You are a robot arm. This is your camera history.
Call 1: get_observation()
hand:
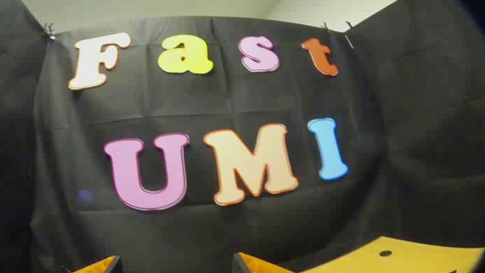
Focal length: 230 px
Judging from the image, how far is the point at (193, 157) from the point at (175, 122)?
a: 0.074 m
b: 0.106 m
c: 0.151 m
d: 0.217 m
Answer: c
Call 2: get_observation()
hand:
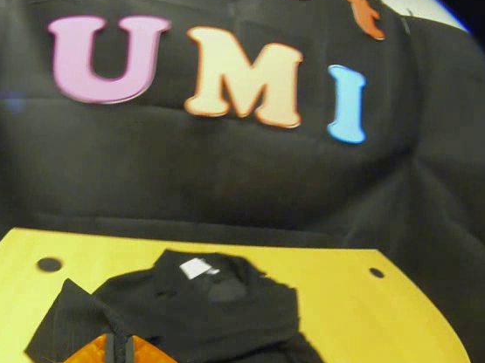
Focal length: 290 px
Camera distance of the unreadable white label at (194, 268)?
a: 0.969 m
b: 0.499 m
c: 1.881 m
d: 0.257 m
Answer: b
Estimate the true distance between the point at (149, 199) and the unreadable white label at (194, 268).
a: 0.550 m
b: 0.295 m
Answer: b
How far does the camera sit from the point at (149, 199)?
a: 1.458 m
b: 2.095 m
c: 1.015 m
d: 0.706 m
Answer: d
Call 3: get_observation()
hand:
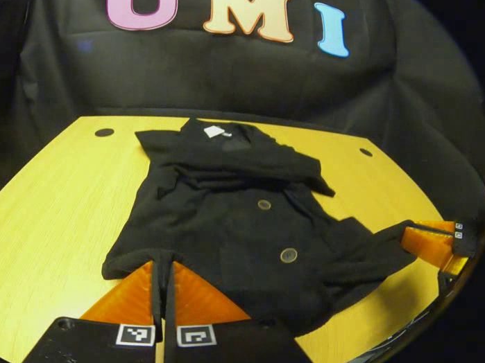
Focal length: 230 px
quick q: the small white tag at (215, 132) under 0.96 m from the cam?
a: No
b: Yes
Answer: b
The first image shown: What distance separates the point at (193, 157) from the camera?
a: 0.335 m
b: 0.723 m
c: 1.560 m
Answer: b
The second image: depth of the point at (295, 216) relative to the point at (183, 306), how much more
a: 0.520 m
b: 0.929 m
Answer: a
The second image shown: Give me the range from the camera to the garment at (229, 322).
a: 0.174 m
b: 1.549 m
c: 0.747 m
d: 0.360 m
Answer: d
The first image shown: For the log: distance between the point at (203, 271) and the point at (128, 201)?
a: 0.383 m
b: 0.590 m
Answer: a
